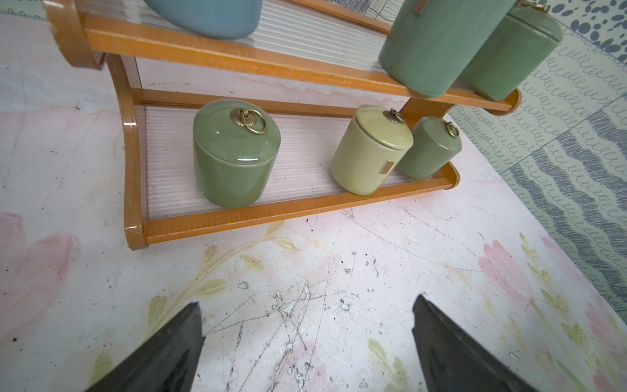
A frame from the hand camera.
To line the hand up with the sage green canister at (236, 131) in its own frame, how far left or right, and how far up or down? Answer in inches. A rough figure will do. Left 2 inches, up 2 inches
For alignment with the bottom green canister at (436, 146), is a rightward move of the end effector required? Yes
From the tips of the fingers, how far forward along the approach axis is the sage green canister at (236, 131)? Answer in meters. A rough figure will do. 0.12 meters
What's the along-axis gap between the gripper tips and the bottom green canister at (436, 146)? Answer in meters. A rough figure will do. 0.26 meters
